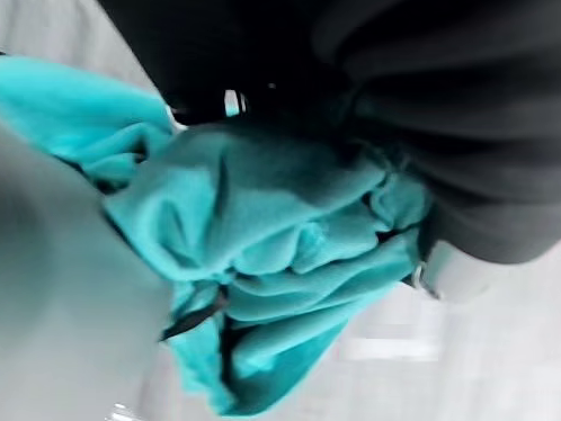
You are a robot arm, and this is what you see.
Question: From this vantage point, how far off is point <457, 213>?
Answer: 7.6cm

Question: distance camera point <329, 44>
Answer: 6.6cm

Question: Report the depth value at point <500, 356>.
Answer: 78.9cm

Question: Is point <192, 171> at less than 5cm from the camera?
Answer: no

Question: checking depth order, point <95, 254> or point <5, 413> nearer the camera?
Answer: point <5, 413>

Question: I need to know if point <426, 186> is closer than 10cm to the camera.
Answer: yes

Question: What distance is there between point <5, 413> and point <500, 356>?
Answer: 99.3cm

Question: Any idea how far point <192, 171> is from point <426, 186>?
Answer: 5.9cm

